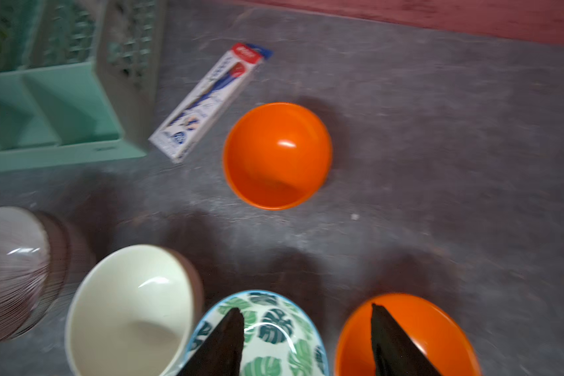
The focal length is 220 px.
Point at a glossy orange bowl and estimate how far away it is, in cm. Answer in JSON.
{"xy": [277, 149], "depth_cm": 27.4}
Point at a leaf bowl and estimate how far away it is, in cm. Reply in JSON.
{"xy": [284, 358], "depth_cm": 22.3}
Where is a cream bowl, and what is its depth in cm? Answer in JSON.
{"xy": [134, 314], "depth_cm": 22.7}
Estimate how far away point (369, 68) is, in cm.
31.4
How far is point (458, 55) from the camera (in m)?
0.308
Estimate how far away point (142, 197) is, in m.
0.290
